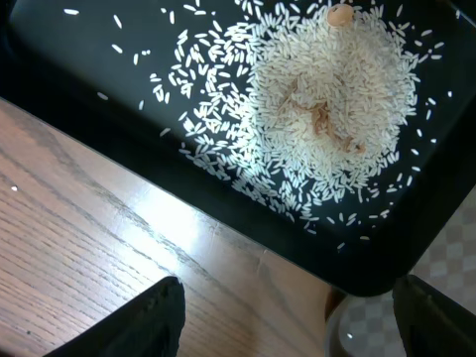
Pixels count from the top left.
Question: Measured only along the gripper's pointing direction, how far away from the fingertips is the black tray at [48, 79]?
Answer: Close to 11.3 cm.

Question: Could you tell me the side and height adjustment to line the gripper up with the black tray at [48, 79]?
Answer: Shift 13.3 cm left and 4.4 cm up.

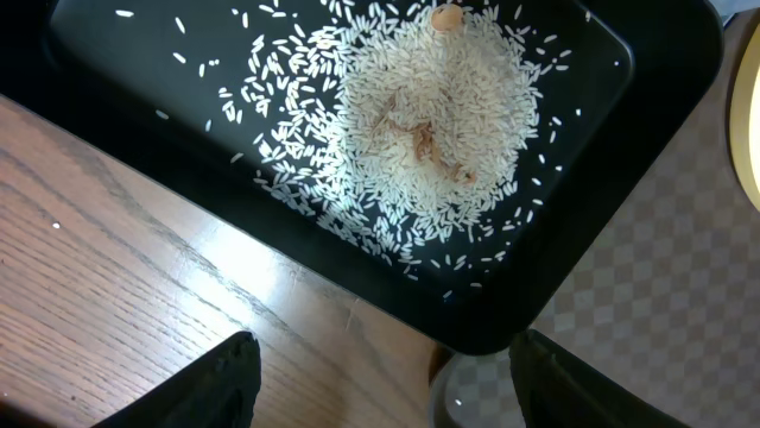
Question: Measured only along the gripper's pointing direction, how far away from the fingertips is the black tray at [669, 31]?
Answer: Close to 12.6 cm.

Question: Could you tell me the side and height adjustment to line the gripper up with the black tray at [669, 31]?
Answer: Shift 13.3 cm right and 7.1 cm up.

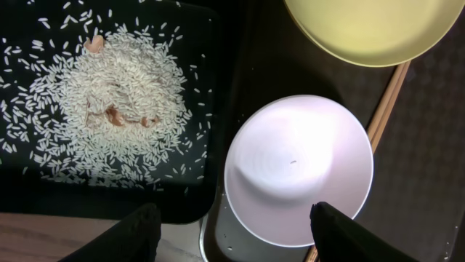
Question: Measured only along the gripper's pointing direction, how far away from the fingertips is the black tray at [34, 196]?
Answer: Close to 7.2 cm.

